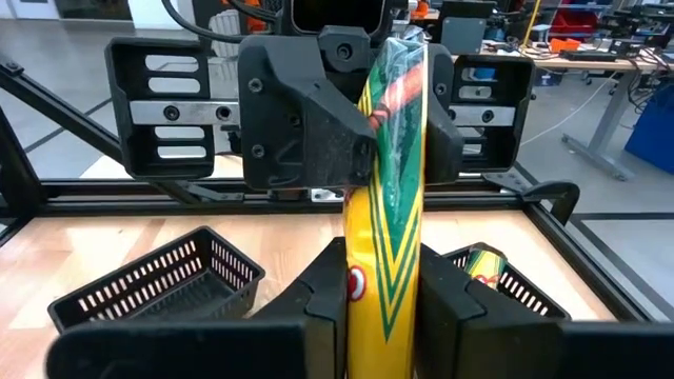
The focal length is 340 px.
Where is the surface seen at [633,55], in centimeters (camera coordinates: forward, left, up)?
(211.5, -183.1, 85.3)

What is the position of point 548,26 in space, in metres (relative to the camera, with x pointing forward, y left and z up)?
(3.312, -2.037, 1.614)

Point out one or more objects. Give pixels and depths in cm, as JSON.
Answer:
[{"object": "yellow-and-green cardboard crayon box", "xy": [384, 200], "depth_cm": 7.8}]

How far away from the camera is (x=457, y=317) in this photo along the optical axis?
60 millimetres

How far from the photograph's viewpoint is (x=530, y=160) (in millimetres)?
2625

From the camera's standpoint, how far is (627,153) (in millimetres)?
2790

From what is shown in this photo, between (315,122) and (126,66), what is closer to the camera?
(315,122)

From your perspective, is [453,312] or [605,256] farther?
[605,256]

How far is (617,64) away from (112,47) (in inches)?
102.84

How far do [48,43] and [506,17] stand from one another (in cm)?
557.4

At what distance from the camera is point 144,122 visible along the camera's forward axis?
0.138 meters

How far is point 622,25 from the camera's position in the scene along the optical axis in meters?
2.510

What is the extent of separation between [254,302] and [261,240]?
0.338ft

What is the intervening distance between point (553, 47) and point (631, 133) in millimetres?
1443

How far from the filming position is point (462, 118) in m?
0.164

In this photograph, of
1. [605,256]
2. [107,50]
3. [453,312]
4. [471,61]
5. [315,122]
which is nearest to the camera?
[453,312]

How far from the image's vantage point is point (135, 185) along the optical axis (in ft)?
1.705

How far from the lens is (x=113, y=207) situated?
487mm
